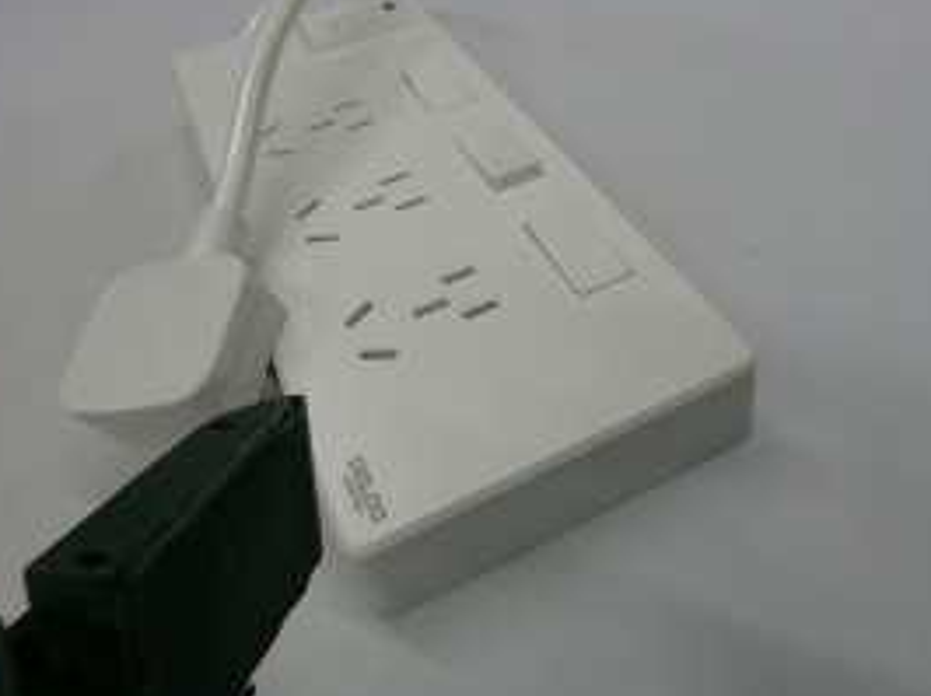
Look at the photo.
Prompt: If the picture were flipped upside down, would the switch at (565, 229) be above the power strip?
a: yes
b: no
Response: b

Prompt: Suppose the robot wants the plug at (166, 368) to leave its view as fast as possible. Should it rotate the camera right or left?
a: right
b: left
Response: a

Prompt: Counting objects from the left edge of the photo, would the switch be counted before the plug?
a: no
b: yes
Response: a

